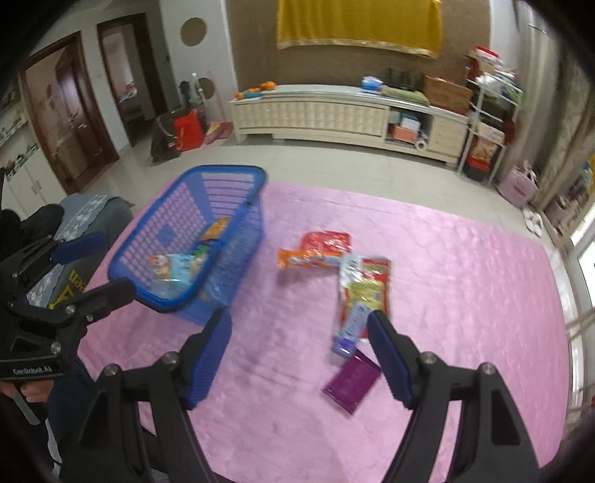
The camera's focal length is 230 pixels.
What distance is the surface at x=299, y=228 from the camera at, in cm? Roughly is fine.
43 cm
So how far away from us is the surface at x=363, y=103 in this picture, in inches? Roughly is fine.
46 in
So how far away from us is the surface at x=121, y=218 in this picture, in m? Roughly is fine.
0.64 m
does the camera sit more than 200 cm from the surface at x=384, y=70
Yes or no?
no
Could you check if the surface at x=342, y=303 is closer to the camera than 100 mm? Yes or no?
no
